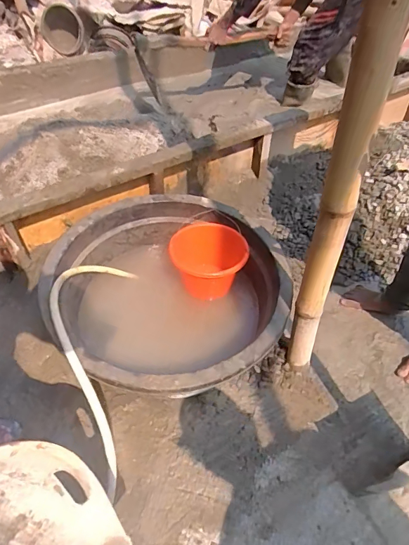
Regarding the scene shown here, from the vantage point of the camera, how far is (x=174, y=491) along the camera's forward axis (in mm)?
996

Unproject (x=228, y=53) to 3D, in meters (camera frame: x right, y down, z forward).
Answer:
(0.130, -1.173, 2.116)

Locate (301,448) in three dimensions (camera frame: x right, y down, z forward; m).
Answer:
(0.262, 0.477, 1.071)

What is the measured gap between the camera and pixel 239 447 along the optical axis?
106.4cm

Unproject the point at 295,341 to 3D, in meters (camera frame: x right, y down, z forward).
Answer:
(0.252, 0.192, 1.094)

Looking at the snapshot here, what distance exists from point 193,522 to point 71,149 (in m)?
1.176

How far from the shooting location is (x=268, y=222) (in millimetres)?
1557

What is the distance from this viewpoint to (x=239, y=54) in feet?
6.798

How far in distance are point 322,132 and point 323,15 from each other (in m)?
0.439

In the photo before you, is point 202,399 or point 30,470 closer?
point 30,470

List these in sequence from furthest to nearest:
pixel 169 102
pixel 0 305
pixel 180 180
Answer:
1. pixel 169 102
2. pixel 180 180
3. pixel 0 305

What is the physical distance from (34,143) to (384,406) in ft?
4.663

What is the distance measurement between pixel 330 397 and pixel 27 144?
52.06 inches

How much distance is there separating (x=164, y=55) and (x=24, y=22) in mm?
1082

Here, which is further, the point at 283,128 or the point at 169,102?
the point at 169,102

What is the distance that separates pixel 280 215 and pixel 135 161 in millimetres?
596

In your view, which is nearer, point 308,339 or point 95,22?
point 308,339

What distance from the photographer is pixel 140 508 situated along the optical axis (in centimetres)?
96.9

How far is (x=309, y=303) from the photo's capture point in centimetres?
94.5

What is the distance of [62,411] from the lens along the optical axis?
1109 millimetres

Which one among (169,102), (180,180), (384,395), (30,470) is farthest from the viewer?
(169,102)

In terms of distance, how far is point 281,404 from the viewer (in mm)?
1147

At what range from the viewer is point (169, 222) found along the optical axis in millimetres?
1354
